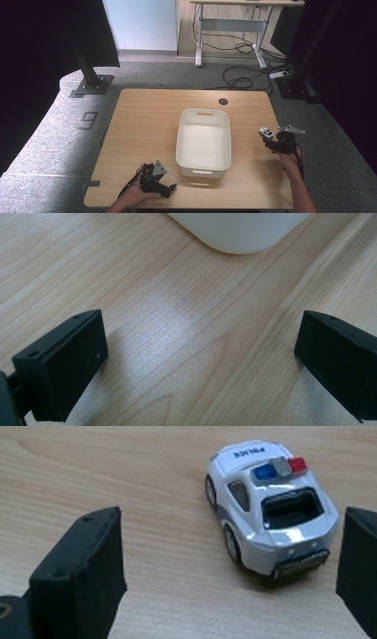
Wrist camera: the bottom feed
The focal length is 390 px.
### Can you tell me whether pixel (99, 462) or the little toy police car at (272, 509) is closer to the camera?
the little toy police car at (272, 509)

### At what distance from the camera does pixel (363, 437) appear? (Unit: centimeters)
20.0 centimeters

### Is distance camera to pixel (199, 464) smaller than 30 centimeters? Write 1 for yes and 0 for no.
1

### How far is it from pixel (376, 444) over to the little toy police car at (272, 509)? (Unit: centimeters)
9.3 centimeters

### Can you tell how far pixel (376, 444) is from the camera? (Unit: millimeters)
198 millimeters

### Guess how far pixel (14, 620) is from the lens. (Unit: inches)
2.6 inches

